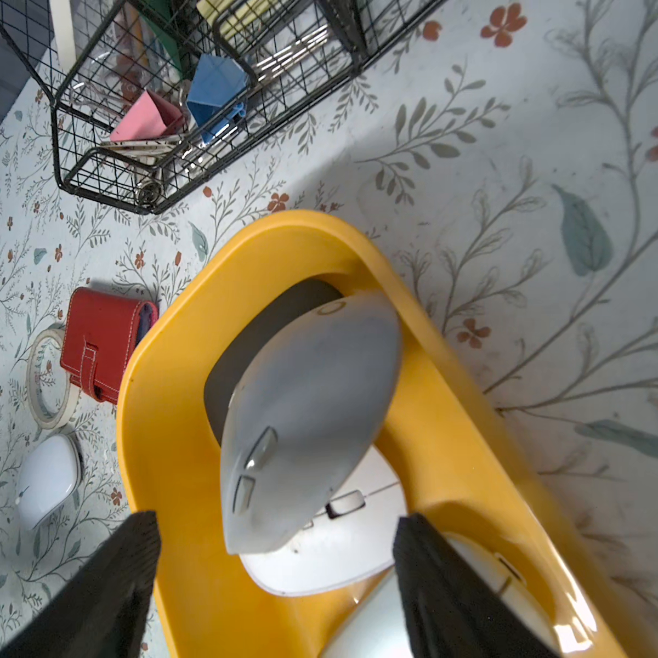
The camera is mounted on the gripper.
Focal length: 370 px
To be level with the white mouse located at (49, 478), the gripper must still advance 16.9 cm.
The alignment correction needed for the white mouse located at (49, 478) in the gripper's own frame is 20.5 cm to the left and 17.3 cm down.
